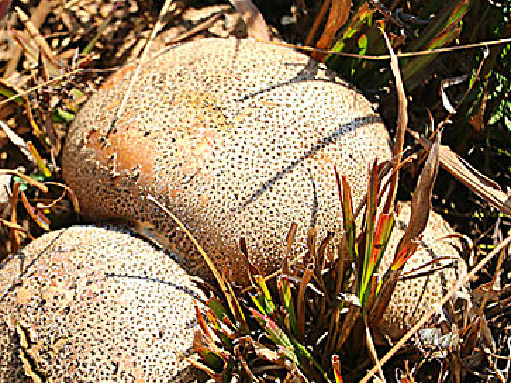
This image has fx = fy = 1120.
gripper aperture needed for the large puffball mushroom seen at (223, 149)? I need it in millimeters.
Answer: About 70 millimeters.
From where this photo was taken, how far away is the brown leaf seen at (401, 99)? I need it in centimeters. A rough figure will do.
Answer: 23 centimeters.
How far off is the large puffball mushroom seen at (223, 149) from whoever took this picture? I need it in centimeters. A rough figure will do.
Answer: It's about 24 centimeters away.
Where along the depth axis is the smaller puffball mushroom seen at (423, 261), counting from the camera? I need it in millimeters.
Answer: The smaller puffball mushroom seen at (423, 261) sits about 243 millimeters away.
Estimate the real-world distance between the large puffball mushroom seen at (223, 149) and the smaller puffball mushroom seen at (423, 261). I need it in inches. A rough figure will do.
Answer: Roughly 2 inches.
